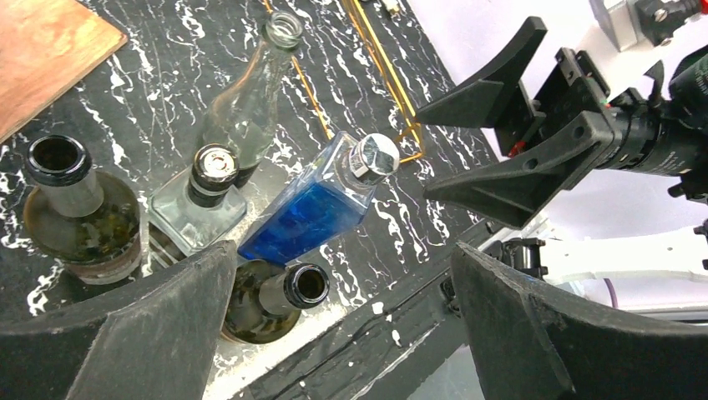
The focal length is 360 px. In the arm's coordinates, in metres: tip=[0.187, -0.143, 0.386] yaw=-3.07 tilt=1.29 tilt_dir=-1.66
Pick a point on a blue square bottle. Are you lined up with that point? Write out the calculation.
Blue square bottle: at (318, 208)
Going straight down, the gripper lands at: (201, 311)
Gap right in the image ≈ 0.048 m
Gap up in the image ≈ 0.068 m
Image right, in the arm's axes = (cos(yaw), sin(yaw)) = (cos(-3.07), sin(-3.07)) = (-0.997, -0.072)
Image up, in the arm's axes = (-sin(yaw), cos(yaw)) = (0.072, -0.997)
Move = gap right × image right + gap up × image up = 0.048 × (-0.997, -0.072) + 0.068 × (0.072, -0.997) = (-0.043, -0.071) m
Target = tip + move = (0.187, -0.143) + (-0.043, -0.071) = (0.144, -0.214) m
Length of the move = √((-0.043)² + (-0.071)²) = 0.083 m
Lined up (within 0.02 m)? 0.083 ≥ 0.02, so no
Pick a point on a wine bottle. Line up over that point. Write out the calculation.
Wine bottle: at (82, 208)
Going straight down, the gripper lands at: (201, 311)
Gap right in the image ≈ -0.113 m
Gap up in the image ≈ 0.041 m
Image right, in the arm's axes = (cos(yaw), sin(yaw)) = (cos(-3.07), sin(-3.07)) = (-0.997, -0.072)
Image up, in the arm's axes = (-sin(yaw), cos(yaw)) = (0.072, -0.997)
Move = gap right × image right + gap up × image up = -0.113 × (-0.997, -0.072) + 0.041 × (0.072, -0.997) = (0.116, -0.033) m
Target = tip + move = (0.187, -0.143) + (0.116, -0.033) = (0.303, -0.176) m
Length of the move = √(0.116² + (-0.033)²) = 0.121 m
Lined up before the move (within 0.02 m)? 0.121 ≥ 0.02, so no
